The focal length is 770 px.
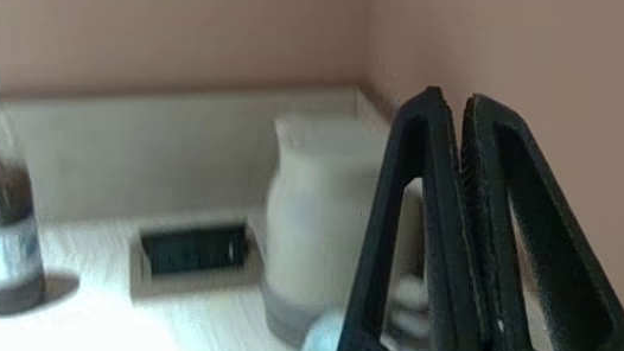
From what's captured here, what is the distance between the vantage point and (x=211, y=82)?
895 mm

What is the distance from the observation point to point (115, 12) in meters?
0.843

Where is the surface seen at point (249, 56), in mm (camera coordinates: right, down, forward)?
(-69, -138, 890)

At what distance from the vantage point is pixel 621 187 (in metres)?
0.442

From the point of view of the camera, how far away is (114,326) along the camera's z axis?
0.743 metres

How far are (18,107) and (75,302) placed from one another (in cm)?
22.5

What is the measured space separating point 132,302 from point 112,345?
6.4 centimetres

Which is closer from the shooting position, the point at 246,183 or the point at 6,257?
the point at 6,257

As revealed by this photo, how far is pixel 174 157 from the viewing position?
90.4cm

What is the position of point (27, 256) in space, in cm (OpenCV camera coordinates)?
(-26.1, 7.5, 74.5)

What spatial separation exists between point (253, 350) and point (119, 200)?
295 mm

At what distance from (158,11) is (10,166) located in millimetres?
239

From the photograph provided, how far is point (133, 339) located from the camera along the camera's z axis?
0.724 m

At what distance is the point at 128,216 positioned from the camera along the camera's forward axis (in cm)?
92.4

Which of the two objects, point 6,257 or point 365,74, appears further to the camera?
point 365,74

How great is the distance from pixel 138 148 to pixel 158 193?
0.062 metres

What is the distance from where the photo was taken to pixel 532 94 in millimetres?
535

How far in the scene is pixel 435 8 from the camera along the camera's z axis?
68.6 cm

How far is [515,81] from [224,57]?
41.8cm

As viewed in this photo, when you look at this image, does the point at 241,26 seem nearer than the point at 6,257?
No

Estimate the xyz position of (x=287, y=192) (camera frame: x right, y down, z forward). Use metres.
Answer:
(-0.019, 0.014, 0.671)
